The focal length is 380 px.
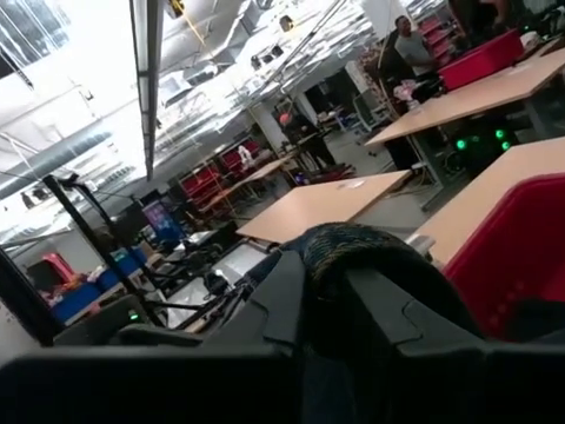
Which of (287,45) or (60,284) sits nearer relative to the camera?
(60,284)

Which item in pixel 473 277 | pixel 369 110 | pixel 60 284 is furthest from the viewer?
pixel 369 110

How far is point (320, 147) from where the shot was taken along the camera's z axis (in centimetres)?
534.4

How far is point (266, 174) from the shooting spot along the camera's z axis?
521.7 centimetres

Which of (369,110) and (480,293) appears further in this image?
(369,110)

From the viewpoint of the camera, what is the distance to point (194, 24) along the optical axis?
4459mm

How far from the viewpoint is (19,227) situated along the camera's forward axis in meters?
4.054

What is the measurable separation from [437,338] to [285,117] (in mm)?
5502

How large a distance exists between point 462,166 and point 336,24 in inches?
111.43

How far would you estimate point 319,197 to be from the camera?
3088 mm

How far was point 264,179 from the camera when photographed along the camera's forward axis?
17.144ft

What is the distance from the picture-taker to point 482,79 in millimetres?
3779

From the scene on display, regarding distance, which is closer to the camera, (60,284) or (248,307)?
(248,307)

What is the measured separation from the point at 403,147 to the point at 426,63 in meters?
1.036

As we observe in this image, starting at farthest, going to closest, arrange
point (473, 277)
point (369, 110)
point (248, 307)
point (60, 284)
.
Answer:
point (369, 110), point (60, 284), point (473, 277), point (248, 307)

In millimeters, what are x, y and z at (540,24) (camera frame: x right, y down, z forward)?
(2457, -1787, 3629)

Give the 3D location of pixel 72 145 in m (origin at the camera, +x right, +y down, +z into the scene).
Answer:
(-2.393, -0.757, 4.296)

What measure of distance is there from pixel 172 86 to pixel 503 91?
3827 mm

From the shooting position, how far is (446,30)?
4.320 metres

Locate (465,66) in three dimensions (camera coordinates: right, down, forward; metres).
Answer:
(1.864, -1.482, 3.892)

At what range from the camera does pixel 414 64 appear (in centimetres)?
453.9

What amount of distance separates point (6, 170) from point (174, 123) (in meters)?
1.992

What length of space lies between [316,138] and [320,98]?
2.049ft
